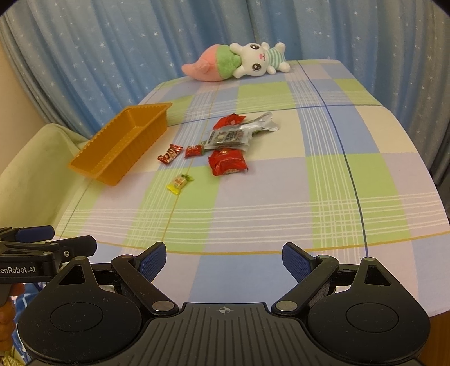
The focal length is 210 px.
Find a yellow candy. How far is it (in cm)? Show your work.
Location: (179, 183)
Edges: (171, 191), (188, 174)
Apparent size = sqrt((188 - 171)^2 + (191 - 174)^2) = 24 px
Real size: about 4.4 cm
Distance from the camera = focal length * real size / apparent size = 210 * 4.4 / 24 = 38.5 cm
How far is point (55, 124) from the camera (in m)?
1.043
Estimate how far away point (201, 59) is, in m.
0.597
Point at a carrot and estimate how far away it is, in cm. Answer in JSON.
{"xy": [239, 63], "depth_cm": 59.5}
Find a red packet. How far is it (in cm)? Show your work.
Location: (228, 165)
Edges: (209, 164), (243, 157)
Apparent size = sqrt((243 - 209)^2 + (164 - 157)^2) = 35 px
Real size: about 6.0 cm
Distance from the camera = focal length * real size / apparent size = 210 * 6.0 / 35 = 36.0 cm
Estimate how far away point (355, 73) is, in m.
0.724
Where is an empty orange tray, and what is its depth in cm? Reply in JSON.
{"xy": [93, 166], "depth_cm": 51.7}
